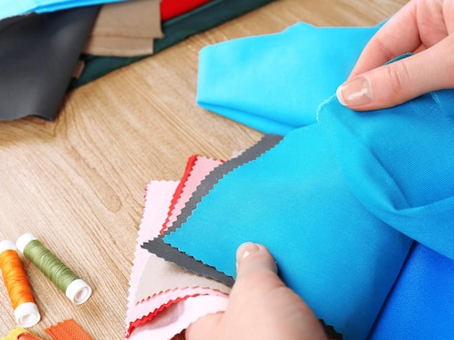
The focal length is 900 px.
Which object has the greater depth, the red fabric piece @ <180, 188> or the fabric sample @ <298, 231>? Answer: The red fabric piece
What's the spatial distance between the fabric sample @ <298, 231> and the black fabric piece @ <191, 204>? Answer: About 6.8 cm
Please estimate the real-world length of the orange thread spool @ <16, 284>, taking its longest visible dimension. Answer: About 4.5 cm
